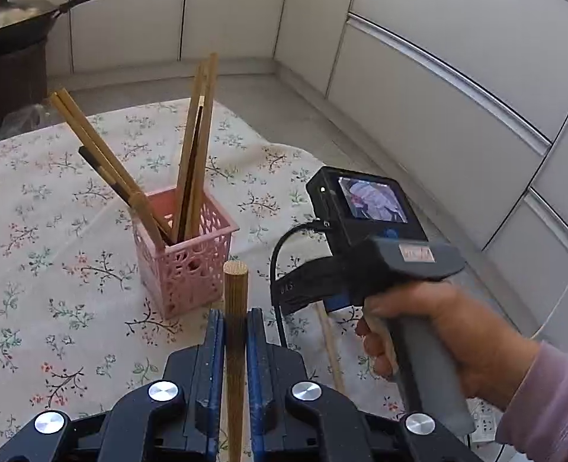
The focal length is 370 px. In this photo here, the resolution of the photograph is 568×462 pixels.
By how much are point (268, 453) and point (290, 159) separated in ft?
1.765

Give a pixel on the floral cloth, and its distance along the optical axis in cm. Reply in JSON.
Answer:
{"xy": [19, 271], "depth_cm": 32.5}

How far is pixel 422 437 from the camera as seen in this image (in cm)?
6.4

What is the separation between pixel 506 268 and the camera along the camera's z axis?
76.7 cm

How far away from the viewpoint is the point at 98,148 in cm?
26.6

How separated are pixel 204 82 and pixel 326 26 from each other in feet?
3.265

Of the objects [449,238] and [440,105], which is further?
[449,238]

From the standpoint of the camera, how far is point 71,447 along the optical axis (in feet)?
0.186

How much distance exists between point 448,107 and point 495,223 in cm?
30.3

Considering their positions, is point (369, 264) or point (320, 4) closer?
point (369, 264)

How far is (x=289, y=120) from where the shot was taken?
1.234m

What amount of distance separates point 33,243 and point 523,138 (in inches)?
35.39

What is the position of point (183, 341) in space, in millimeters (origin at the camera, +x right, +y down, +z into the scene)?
(-94, 106, 328)

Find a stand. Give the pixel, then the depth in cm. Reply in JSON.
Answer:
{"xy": [9, 80], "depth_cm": 72.1}

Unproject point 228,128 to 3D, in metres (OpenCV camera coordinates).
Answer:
(-0.091, -0.172, 0.592)

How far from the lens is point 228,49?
131.5cm

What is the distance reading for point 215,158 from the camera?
0.521 m

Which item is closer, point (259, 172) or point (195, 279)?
point (195, 279)

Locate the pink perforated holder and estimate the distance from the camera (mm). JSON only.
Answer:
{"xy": [188, 258], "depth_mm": 294}

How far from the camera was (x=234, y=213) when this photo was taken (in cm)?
46.4

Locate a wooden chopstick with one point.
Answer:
(236, 282)
